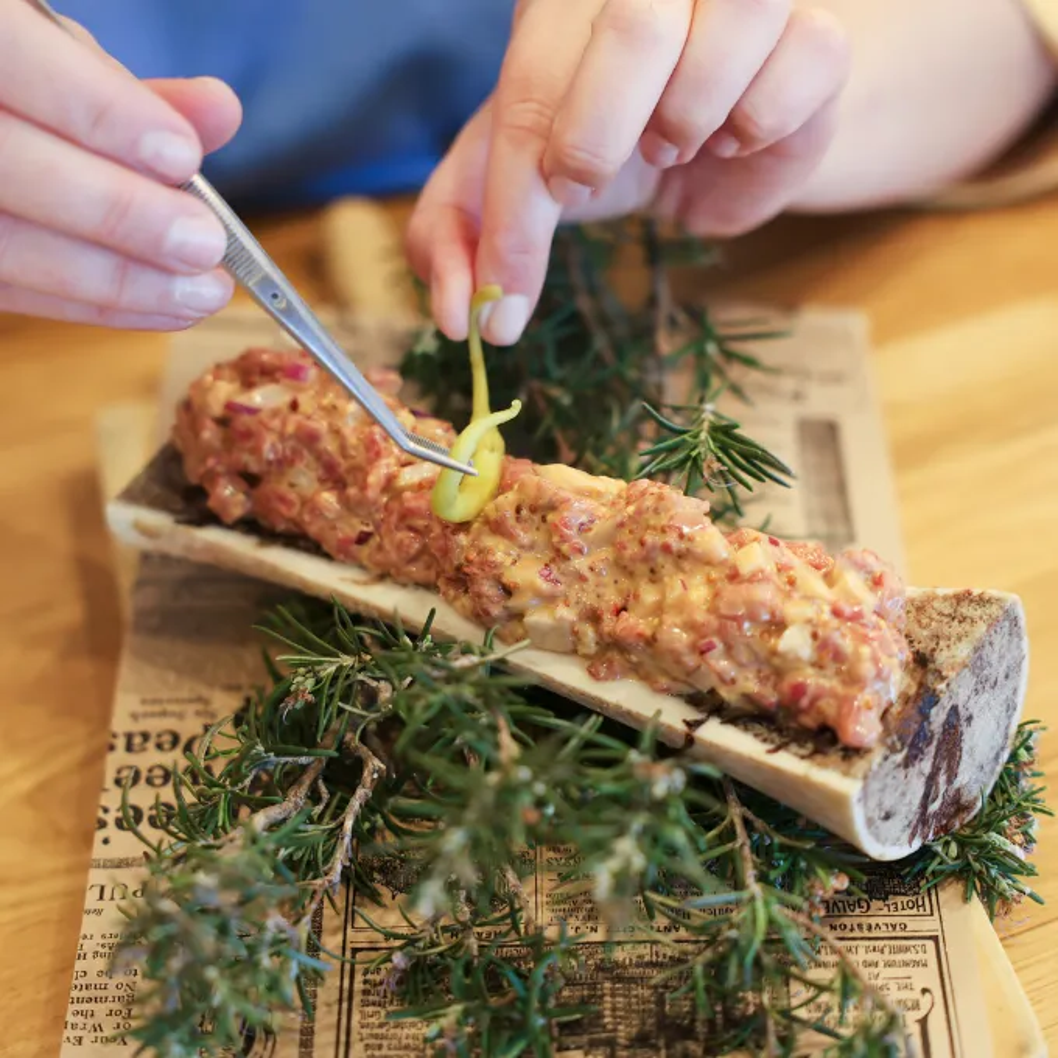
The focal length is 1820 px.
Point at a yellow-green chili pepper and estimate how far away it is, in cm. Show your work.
Pixel: (476, 436)
Endpoints: (464, 520), (492, 287)
Apparent size = √((492 - 464)² + (520 - 287)²) = 235 px
True size ≈ 4.7 cm
Distance from the camera = focal length · true size / apparent size = 1820 · 4.7 / 235 = 36.4 cm
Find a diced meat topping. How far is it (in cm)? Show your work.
Pixel: (554, 554)
Endpoints: (181, 417), (896, 672)
Apparent size = √((896 - 181)² + (672 - 417)²) = 759 px
True size ≈ 14.9 cm
Distance from the camera = focal length · true size / apparent size = 1820 · 14.9 / 759 = 35.7 cm
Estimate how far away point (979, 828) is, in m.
0.367
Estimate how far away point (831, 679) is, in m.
0.339
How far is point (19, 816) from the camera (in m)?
0.412
